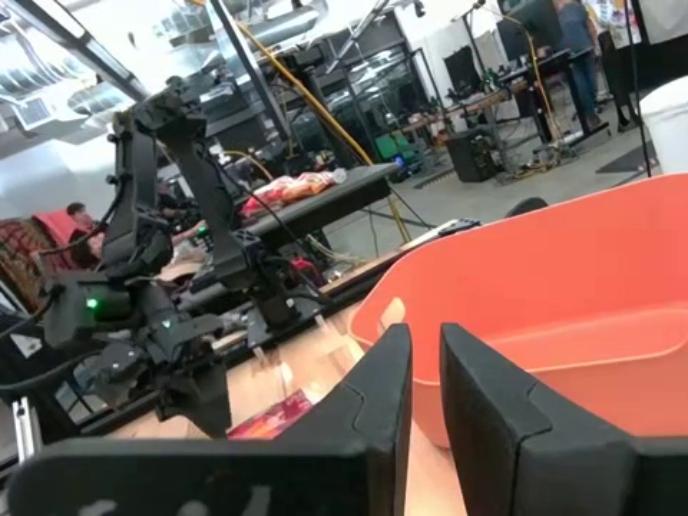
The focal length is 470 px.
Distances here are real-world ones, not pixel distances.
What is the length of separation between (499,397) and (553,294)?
400mm

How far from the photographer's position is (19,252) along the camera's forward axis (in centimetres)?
346.0

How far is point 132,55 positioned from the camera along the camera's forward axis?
4169 mm

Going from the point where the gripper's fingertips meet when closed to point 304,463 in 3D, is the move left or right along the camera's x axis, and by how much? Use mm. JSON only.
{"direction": "left", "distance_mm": 24}

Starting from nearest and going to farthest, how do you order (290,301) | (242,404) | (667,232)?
(667,232), (242,404), (290,301)

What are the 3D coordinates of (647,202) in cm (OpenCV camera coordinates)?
(24.8, -4.5, 35.6)

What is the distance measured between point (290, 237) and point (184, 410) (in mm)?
550

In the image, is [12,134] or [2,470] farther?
[12,134]

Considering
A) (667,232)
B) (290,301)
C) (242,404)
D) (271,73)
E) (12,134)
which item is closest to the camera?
(667,232)

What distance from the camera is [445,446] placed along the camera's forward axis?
1.154ft

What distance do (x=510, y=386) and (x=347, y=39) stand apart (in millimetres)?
5159

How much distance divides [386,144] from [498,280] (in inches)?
183.85

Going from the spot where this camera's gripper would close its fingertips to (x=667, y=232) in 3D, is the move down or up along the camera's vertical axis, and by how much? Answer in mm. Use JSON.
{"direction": "up", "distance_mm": 40}

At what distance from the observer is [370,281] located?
779mm

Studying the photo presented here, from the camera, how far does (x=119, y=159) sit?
622 mm

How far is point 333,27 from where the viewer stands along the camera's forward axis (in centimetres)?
472.3

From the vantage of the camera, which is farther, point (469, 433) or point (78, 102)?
point (78, 102)

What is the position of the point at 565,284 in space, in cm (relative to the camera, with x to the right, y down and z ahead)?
(20.8, 2.5, 41.7)

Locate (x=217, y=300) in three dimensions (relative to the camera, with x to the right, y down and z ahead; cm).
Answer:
(-26.1, 8.8, 99.1)

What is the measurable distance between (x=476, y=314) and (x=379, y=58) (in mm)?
4853

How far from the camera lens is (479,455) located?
75mm

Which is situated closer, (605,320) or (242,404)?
(605,320)

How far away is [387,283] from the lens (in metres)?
0.425

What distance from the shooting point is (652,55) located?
11.151 feet

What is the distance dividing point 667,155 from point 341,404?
2.383m

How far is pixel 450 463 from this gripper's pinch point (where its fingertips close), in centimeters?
26.9

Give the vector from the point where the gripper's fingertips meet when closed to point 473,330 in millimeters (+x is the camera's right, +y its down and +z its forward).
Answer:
(112, 55, 356)
